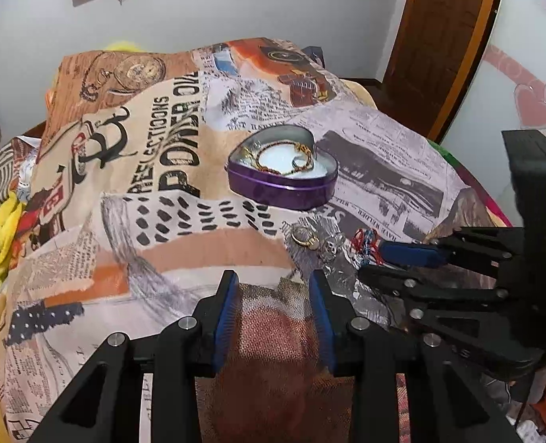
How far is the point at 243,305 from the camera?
5.26 inches

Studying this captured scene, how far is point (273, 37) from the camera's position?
1232 mm

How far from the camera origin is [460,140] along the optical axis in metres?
0.92

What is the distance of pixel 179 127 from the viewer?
0.24 m

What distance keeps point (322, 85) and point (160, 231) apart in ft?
1.47

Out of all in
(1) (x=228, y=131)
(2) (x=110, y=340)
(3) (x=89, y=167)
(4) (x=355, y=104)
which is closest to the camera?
(2) (x=110, y=340)

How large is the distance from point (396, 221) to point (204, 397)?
214 mm

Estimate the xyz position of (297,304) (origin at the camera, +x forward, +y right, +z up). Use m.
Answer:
(0.152, 0.016, -0.054)

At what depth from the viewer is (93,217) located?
0.481ft

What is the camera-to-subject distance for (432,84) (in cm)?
137.5

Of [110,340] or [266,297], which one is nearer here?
[110,340]

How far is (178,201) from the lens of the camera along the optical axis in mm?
189

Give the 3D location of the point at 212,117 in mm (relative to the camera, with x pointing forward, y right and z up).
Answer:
(281, -76, 131)

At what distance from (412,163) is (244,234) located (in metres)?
0.24

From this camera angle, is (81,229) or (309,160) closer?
(81,229)

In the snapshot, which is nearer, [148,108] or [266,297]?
[266,297]

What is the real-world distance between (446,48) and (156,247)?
209.6 cm

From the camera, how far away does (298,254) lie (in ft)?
0.63

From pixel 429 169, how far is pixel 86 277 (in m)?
0.38

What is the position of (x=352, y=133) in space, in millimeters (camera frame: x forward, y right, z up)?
(306, 109, 121)

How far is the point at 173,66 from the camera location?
0.48 metres

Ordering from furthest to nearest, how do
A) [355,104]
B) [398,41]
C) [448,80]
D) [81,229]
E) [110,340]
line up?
[398,41], [448,80], [355,104], [81,229], [110,340]

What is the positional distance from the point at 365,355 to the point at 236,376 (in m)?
0.08
